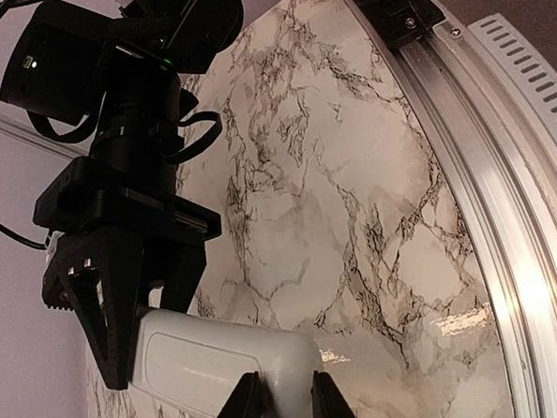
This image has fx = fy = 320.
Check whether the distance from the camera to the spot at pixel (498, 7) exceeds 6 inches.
yes
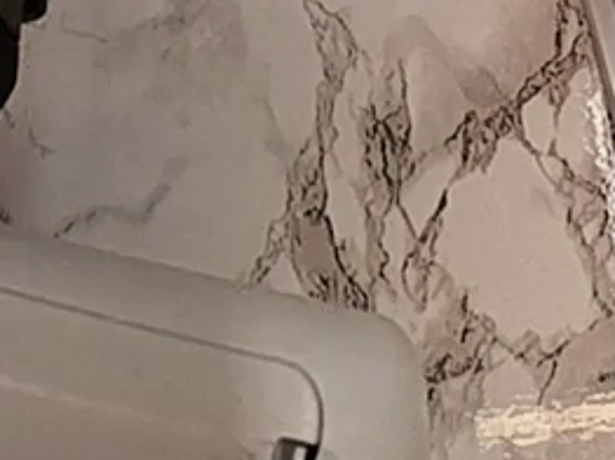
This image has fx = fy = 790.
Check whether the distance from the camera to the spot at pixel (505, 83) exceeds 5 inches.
yes
